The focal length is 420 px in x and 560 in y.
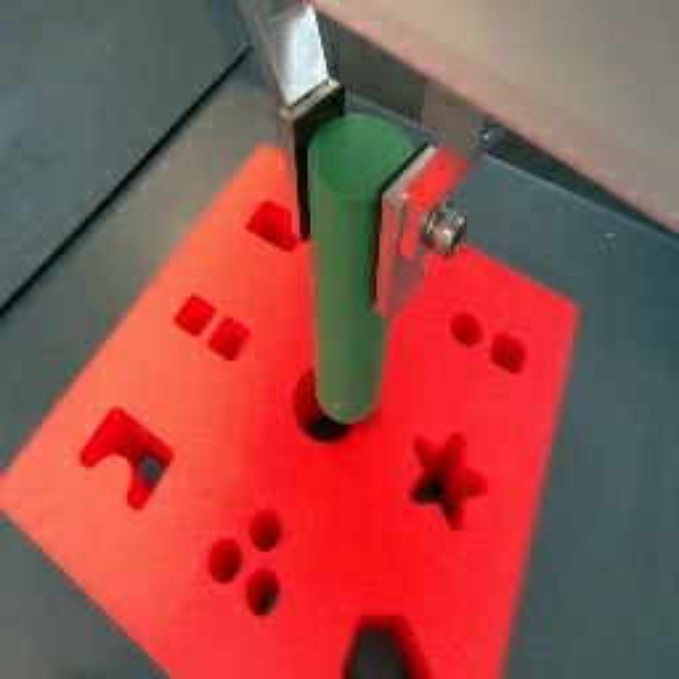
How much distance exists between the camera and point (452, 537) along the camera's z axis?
0.188 m

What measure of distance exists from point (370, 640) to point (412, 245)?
0.516 ft

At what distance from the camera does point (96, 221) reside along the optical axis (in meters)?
0.332

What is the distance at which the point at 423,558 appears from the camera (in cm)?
18.4

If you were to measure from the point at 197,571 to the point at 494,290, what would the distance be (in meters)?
0.197

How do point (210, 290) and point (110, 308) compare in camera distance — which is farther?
point (110, 308)

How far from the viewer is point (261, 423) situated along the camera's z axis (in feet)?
0.687

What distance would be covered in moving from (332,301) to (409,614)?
10.7cm

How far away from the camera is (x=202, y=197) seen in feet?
1.133

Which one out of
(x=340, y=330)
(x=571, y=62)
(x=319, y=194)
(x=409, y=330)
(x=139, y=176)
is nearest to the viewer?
(x=571, y=62)

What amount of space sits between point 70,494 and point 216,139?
0.266m

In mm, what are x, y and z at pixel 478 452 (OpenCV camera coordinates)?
(73, 42, 205)

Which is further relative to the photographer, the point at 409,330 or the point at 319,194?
the point at 409,330

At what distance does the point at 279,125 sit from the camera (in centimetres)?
12.5

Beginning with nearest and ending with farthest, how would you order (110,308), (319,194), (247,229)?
(319,194) < (247,229) < (110,308)

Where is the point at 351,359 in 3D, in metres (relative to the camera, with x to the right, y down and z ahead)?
(0.008, 0.006, 0.160)

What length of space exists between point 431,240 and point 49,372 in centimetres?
27.4

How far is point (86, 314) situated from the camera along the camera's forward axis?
0.295 meters

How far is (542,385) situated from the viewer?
22.2cm

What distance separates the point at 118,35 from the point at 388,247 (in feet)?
1.171

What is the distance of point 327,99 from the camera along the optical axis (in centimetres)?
12.5

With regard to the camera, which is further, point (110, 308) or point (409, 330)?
point (110, 308)

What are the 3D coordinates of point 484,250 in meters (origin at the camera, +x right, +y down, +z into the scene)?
(0.121, -0.053, 0.329)
